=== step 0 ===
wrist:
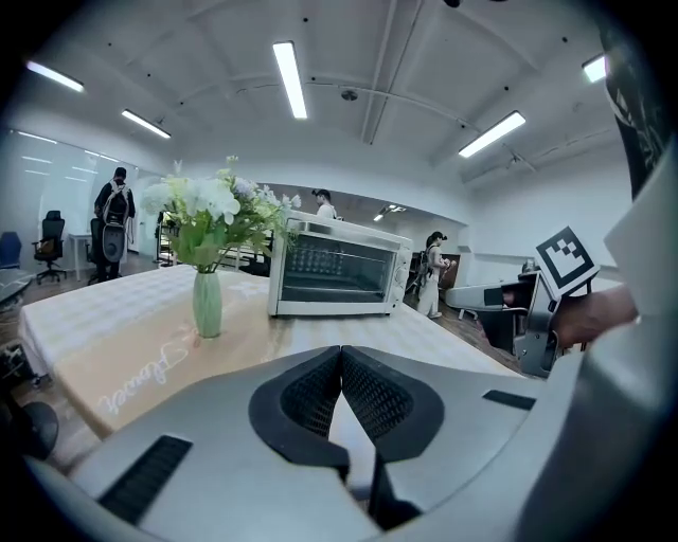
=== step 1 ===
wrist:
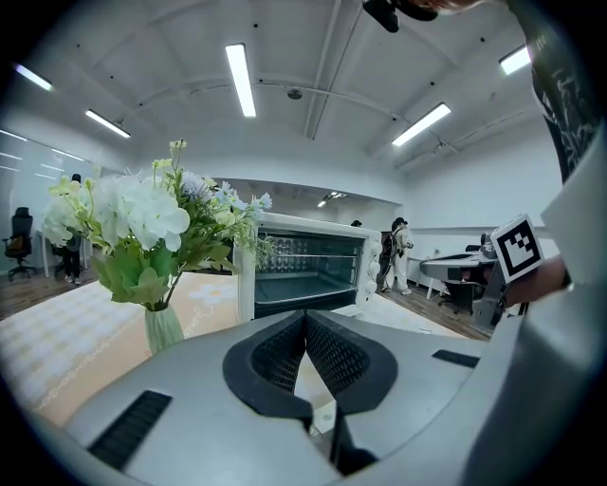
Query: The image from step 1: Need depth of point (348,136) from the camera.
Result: about 316 cm
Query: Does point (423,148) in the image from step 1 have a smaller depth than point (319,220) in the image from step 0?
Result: nope
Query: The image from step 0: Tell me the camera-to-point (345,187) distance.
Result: about 334 cm
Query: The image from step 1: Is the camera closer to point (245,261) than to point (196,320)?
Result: yep
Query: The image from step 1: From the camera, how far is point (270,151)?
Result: about 313 cm
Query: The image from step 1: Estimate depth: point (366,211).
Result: about 489 cm
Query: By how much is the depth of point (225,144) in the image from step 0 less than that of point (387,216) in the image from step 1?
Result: 171 cm
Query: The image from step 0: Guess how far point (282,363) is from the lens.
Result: about 8 cm
